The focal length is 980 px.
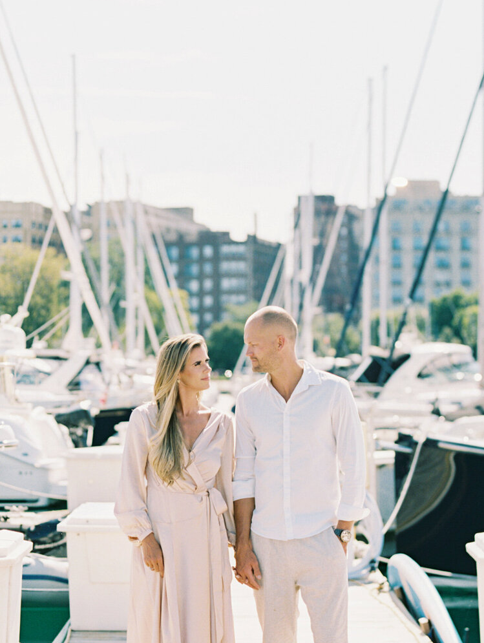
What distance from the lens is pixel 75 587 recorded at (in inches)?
253

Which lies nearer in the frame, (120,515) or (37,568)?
(120,515)

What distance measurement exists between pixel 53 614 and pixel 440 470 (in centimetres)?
402

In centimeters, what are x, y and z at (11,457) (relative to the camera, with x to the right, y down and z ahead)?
(-314, 185, 1324)

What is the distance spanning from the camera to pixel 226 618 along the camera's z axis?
3848 millimetres

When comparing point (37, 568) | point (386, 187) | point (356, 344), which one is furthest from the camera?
point (356, 344)

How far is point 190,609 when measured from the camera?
3767 millimetres

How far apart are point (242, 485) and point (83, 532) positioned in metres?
2.78

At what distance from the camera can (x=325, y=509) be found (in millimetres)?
3842

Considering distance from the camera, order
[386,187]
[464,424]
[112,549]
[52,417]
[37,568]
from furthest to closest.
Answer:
[386,187]
[52,417]
[464,424]
[37,568]
[112,549]

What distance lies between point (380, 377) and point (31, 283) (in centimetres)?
925

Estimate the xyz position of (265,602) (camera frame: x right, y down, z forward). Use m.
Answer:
(0.09, 1.13, 3.90)

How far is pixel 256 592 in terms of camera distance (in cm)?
403

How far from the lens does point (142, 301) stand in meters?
39.2

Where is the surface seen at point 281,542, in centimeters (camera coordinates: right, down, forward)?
(16, 87, 384)

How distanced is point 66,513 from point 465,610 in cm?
504

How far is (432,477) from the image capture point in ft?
31.7

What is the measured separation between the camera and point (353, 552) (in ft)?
30.2

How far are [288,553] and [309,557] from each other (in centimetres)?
8

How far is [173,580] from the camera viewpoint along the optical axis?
148 inches

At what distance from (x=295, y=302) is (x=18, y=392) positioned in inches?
683

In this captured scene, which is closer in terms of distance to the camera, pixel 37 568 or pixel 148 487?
pixel 148 487

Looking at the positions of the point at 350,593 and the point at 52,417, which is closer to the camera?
the point at 350,593
